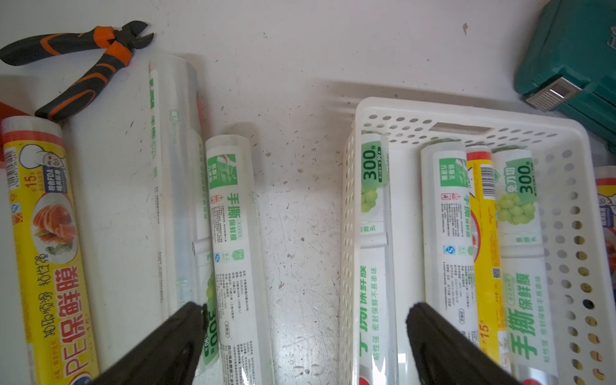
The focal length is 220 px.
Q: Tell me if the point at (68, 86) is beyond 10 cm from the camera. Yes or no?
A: Yes.
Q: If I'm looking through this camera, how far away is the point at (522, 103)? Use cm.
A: 32.3 cm.
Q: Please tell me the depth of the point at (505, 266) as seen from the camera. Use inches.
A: 9.6 in.
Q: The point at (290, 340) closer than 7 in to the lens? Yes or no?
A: No.
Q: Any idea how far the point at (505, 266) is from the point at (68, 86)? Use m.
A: 0.552 m.
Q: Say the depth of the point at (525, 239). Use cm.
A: 24.1 cm.
